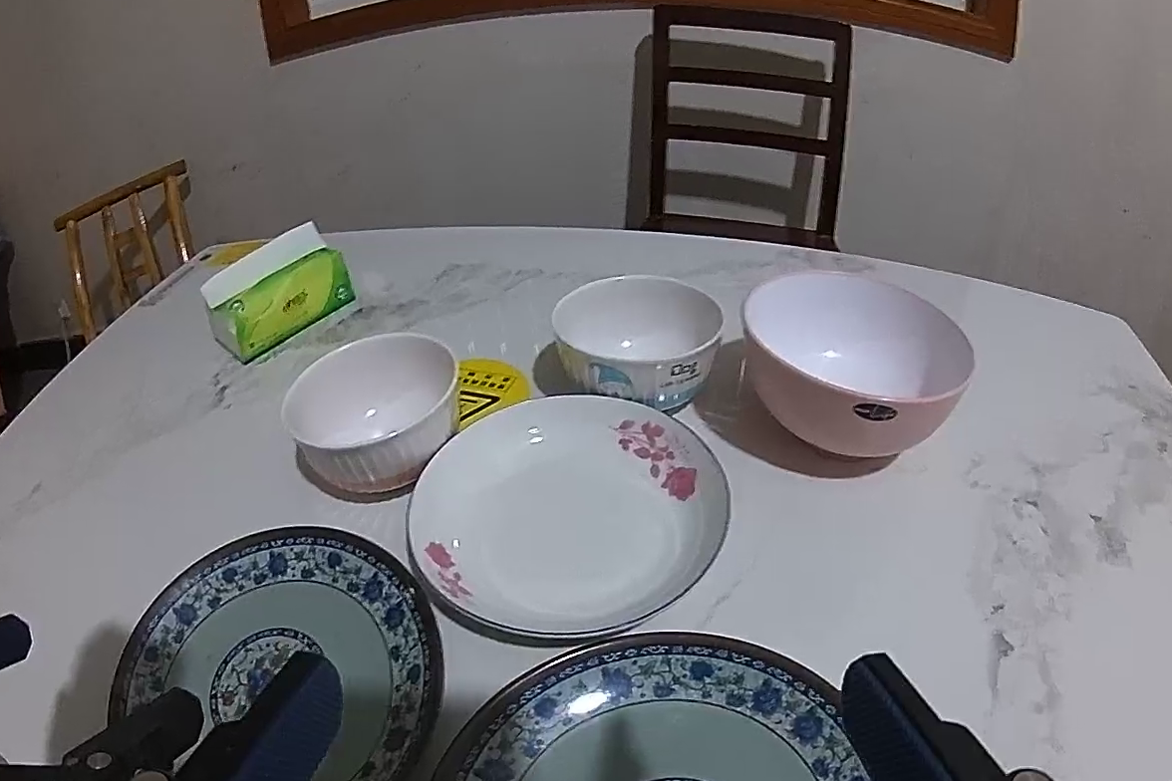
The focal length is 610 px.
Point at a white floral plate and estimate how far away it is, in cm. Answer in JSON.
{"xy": [570, 518], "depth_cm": 35.0}
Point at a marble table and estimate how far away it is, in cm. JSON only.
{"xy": [1098, 533], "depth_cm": 31.0}
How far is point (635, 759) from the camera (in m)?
0.242
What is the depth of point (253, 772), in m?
0.070
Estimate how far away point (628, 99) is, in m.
1.012
